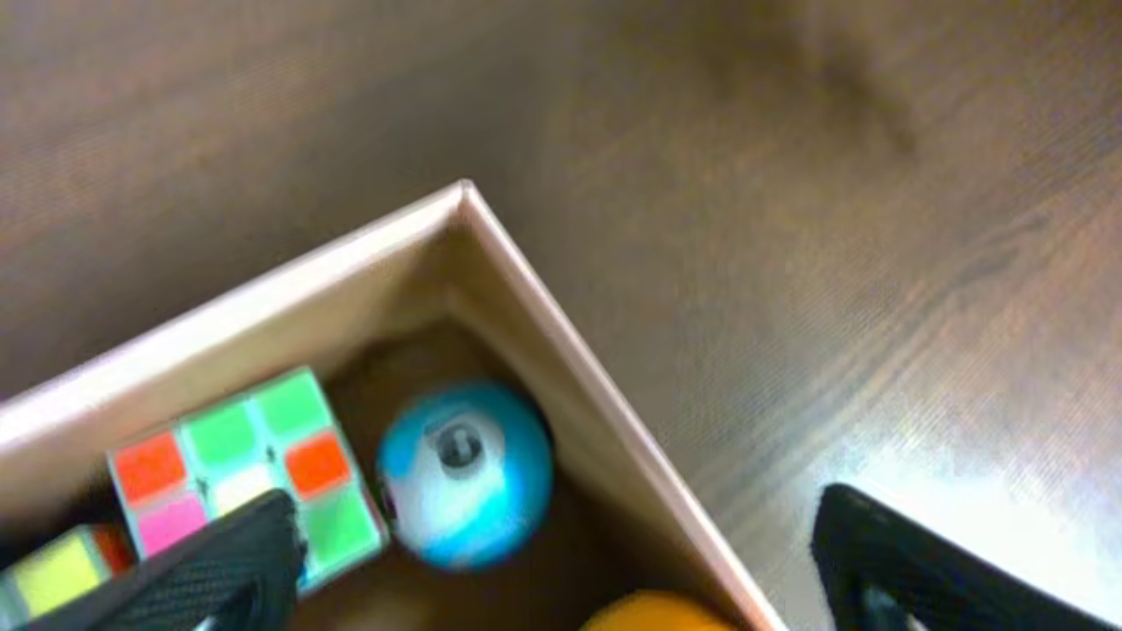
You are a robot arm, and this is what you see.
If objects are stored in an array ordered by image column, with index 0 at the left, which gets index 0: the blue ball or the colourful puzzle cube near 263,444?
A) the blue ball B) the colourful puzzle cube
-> B) the colourful puzzle cube
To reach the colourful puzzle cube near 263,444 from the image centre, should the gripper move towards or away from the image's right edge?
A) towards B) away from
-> B) away from
